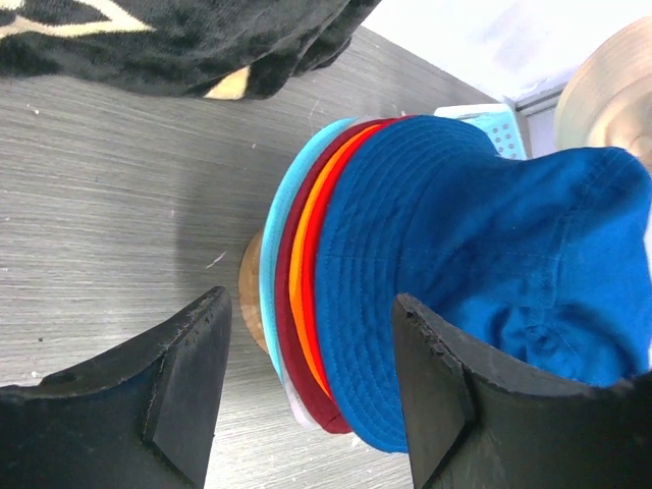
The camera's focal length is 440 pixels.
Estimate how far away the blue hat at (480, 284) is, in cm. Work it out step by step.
Real size ≈ 18.0 cm
Edge pixels: (316, 283), (651, 286)
Size in the image = √((651 - 316)² + (286 - 283)²) = 335 px
Depth = focal length × real size / size in the image = 440 × 18.0 / 335 = 23.6 cm
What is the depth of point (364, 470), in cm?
46.3
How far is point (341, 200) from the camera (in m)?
0.266
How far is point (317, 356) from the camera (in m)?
0.261
